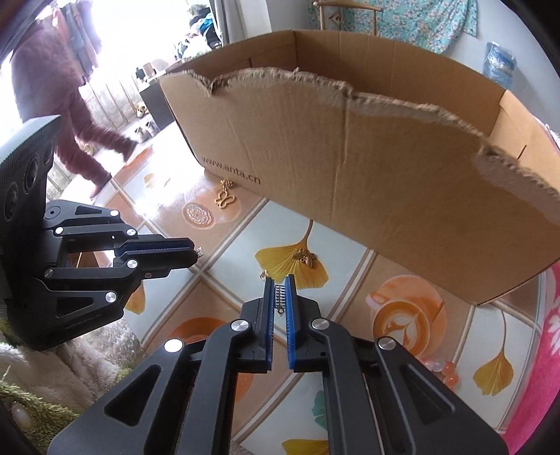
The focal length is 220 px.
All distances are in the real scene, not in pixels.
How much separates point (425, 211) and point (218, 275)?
13.4cm

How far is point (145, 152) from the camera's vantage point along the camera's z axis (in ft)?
0.859

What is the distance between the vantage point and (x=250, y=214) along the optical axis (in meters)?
0.170

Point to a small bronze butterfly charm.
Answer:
(306, 258)

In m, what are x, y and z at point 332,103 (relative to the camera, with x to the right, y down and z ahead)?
(0.022, -0.053, 0.076)

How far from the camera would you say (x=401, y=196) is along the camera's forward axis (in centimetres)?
9.1

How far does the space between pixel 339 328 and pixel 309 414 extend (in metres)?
0.067

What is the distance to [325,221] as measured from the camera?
0.148 metres

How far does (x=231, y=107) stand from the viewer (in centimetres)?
11.3

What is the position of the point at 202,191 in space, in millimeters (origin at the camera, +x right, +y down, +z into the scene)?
(-71, -37, 193)

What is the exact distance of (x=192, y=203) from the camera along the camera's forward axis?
0.616 feet

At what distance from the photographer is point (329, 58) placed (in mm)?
223

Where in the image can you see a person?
(70,87)

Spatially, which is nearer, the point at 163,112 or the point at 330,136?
the point at 330,136

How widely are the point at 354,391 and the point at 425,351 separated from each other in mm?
90

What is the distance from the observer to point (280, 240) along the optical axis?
0.153 m

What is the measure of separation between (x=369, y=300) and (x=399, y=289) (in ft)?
0.074

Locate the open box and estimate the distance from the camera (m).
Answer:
[350,157], 0.094 m

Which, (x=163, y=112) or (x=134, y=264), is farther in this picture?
(x=163, y=112)
